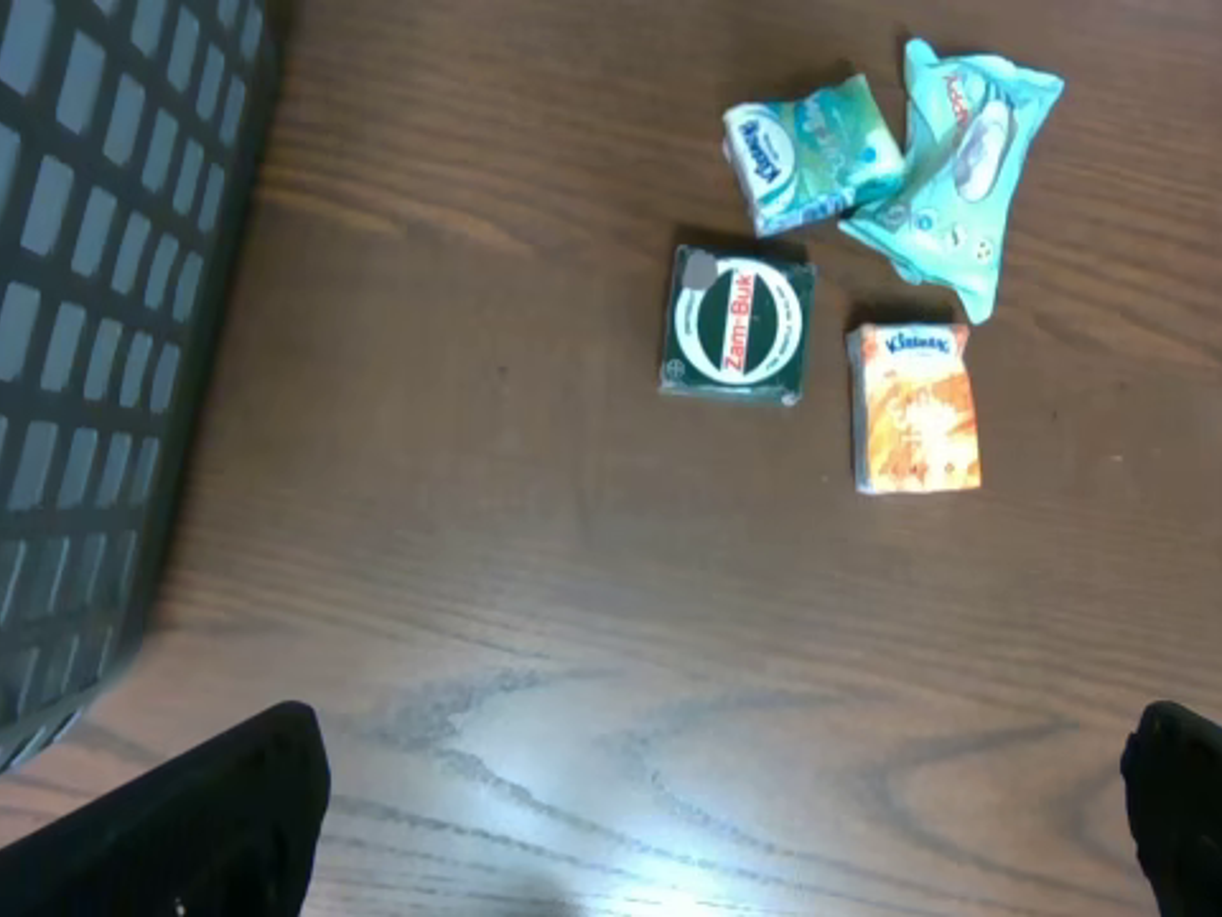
Does the orange pack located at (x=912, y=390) have a width above 7 centimeters? Write 1 for yes and 0 for no.
0
is the green box located at (x=744, y=296) less than 3 centimeters across
Write 1 for yes and 0 for no.
0
Imagine sliding the green box located at (x=744, y=296) to where the orange pack located at (x=912, y=390) is: how far left/right, up/down and forward/back does it go, by the camera's axes?
7.2 centimeters to the right, 4.2 centimeters down, 0.5 centimeters back
